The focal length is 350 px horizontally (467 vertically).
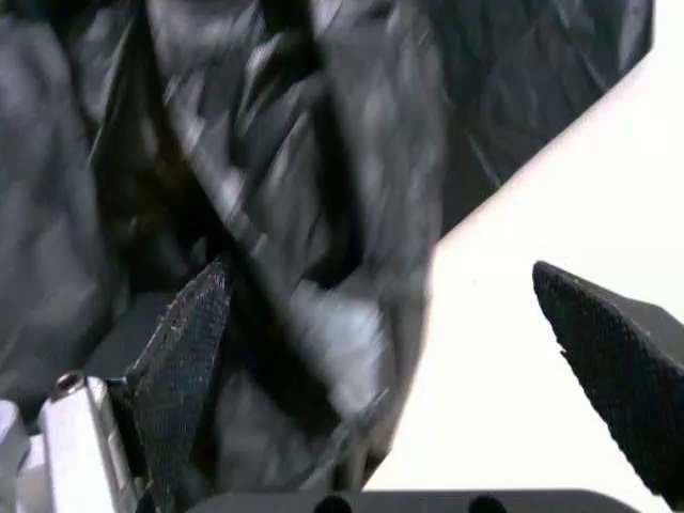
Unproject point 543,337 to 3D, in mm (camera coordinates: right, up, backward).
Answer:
(252, -72, -418)

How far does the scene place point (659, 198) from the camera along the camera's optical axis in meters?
0.348

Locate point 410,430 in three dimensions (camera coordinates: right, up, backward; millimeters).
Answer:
(112, -193, -521)

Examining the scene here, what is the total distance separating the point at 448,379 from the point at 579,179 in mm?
247

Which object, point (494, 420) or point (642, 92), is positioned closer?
point (642, 92)

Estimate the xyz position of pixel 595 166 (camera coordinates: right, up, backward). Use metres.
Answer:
(0.280, 0.075, -0.369)

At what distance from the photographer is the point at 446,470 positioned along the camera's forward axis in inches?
19.86

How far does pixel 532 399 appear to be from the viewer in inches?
17.12

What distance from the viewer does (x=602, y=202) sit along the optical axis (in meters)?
0.371

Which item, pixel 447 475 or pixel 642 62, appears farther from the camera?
pixel 447 475

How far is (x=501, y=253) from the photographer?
42.6 cm

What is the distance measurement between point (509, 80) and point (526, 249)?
0.485 feet

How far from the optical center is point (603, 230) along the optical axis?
37.4cm

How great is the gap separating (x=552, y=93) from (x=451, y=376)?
0.945 ft

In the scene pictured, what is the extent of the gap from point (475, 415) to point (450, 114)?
0.987 ft

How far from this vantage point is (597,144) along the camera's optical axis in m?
0.365

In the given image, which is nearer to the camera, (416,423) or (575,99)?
(575,99)

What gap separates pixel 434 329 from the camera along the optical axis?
1.577 feet

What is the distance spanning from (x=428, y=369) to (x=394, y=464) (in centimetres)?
14.0

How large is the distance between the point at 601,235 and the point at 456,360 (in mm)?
202

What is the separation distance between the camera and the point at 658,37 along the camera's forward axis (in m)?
0.332
